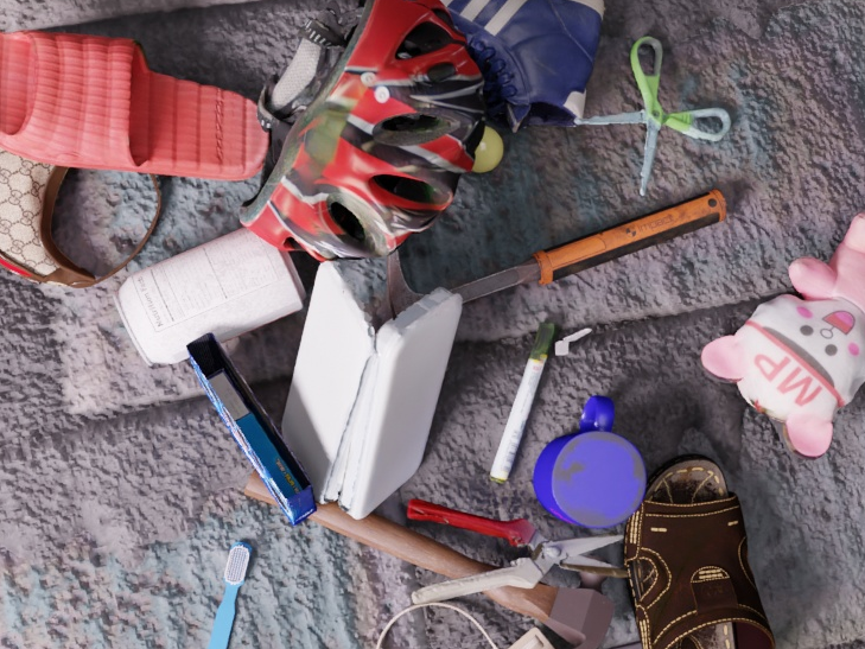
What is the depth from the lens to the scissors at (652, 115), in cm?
96.0
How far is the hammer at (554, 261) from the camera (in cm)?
95.4
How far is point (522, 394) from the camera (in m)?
0.94
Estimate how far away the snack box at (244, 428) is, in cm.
86.0
